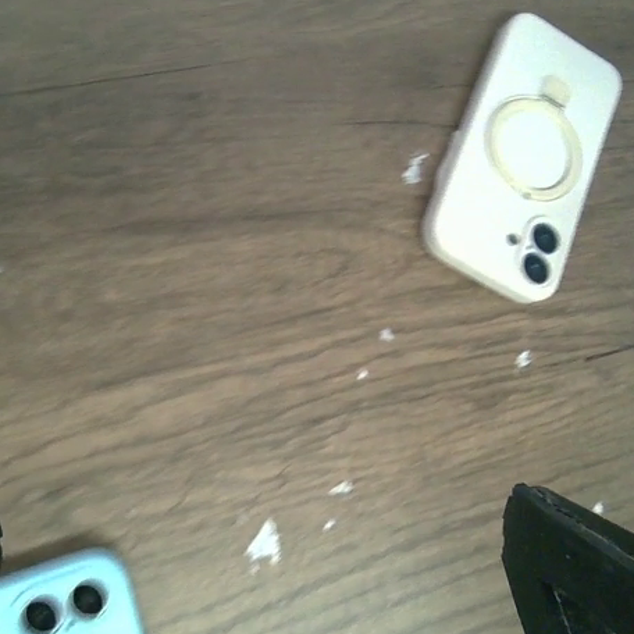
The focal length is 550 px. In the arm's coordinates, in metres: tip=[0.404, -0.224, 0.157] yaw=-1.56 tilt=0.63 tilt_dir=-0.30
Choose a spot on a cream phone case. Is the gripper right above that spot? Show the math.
Cream phone case: pixel (512, 185)
Going straight down, the gripper lands at: (177, 456)
Error right in the picture ≈ 0.166 m
Error up in the picture ≈ 0.131 m
Picture right, in the arm's axes = (cos(yaw), sin(yaw)) = (cos(-1.56), sin(-1.56)) = (0.011, -1.000)
Picture up, in the arm's axes = (-sin(yaw), cos(yaw)) = (1.000, 0.011)
Move = error right * picture right + error up * picture up = 0.166 * (0.011, -1.000) + 0.131 * (1.000, 0.011) = (0.133, -0.165) m
New position = tip + move = (0.404, -0.224) + (0.133, -0.165) = (0.537, -0.389) m
Length of the move = sqrt(0.133^2 + (-0.165)^2) = 0.212 m
Lined up (within 0.02 m)? 0.212 >= 0.02, so no
